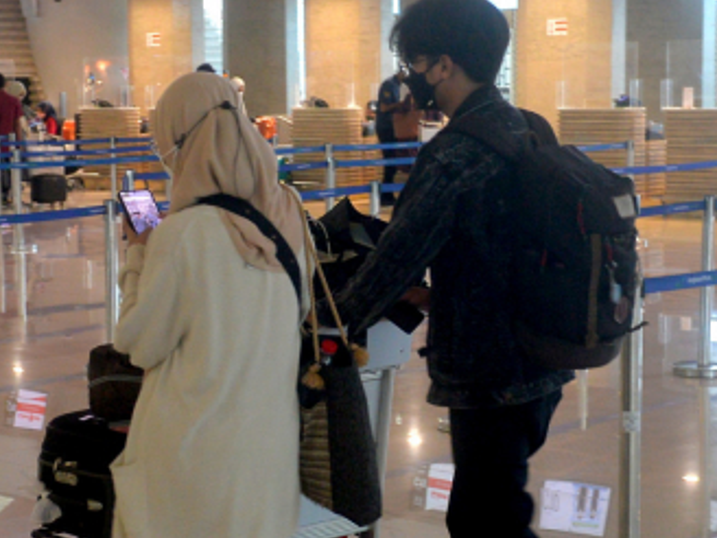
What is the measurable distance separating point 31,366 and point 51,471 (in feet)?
15.7

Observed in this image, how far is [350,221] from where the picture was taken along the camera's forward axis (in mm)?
3698

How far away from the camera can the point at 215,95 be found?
304 centimetres

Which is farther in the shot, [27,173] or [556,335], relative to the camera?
[27,173]

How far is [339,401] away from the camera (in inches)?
130

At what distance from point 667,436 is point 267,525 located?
395 cm

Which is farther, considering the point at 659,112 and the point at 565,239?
the point at 659,112

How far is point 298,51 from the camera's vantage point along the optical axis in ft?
80.4

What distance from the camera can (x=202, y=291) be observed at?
9.65ft

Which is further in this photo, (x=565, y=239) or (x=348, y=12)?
(x=348, y=12)

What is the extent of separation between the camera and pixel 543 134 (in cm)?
341

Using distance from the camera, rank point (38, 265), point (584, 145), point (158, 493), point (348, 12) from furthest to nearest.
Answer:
point (348, 12), point (584, 145), point (38, 265), point (158, 493)

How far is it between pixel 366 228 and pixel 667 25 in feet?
56.0

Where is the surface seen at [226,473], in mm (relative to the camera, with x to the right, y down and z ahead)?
(-252, 390, 3010)

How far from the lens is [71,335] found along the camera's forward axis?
9.46 meters

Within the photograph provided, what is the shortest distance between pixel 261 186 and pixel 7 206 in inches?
649

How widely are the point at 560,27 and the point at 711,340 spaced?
1103cm

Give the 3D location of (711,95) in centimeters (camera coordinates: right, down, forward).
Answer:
(423, -209, 1982)

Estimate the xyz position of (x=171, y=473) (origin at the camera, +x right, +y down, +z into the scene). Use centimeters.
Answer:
(-36, 39, 299)

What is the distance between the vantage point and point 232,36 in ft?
78.5

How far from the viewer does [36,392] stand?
25.0ft

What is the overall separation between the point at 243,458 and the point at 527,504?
2.41 ft

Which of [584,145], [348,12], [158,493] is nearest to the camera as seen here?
[158,493]
